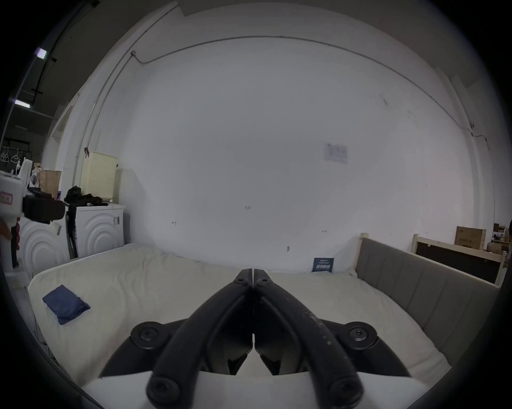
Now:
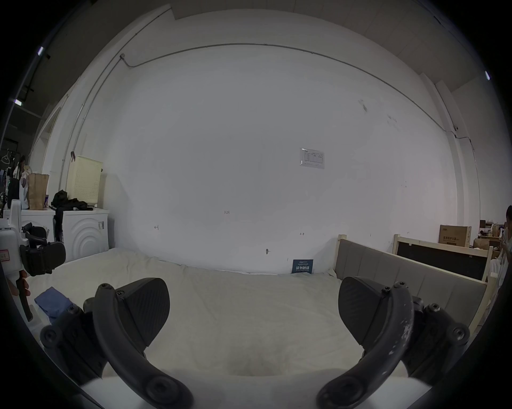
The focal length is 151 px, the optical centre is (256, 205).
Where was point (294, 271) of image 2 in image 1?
[314, 269]
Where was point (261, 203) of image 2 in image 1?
[283, 199]
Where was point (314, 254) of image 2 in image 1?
[335, 253]
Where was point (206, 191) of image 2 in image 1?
[226, 185]
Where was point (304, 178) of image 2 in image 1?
[327, 173]
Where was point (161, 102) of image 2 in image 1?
[176, 96]
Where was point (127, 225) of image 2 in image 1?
[143, 220]
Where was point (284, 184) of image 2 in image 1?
[307, 179]
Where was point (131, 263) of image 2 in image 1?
[147, 259]
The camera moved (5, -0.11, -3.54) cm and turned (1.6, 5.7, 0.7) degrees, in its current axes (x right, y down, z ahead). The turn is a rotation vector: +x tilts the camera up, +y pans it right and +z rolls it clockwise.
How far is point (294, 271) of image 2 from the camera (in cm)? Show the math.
In image 1: (314, 269)
Lens distortion: too large to triangulate
Depth by eye ≈ 116.0 cm
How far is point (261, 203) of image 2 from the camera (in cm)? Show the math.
In image 1: (283, 199)
Lens distortion: small
Corrected for the turn = (283, 199) rotated by (-1.6, -5.7, -0.7) degrees = (268, 203)
Parallax in x = 268 - 261 = 7 px, too small to triangulate
Depth by eye ≈ 118.0 cm
